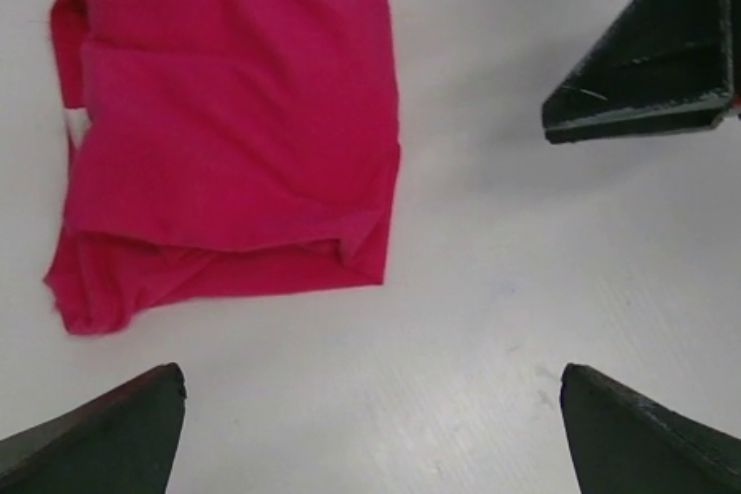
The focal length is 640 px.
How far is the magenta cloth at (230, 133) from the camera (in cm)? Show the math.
Actual span ≈ 19.8 cm
Endpoints: (68, 131), (396, 137)
Span in pixels = sqrt((396 - 68)^2 + (137 - 131)^2) = 328 px
Distance = focal length * actual span / span in pixels = 640 * 19.8 / 328 = 38.6 cm
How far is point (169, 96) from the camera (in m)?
0.352
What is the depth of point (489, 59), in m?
0.432
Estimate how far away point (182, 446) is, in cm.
35.4
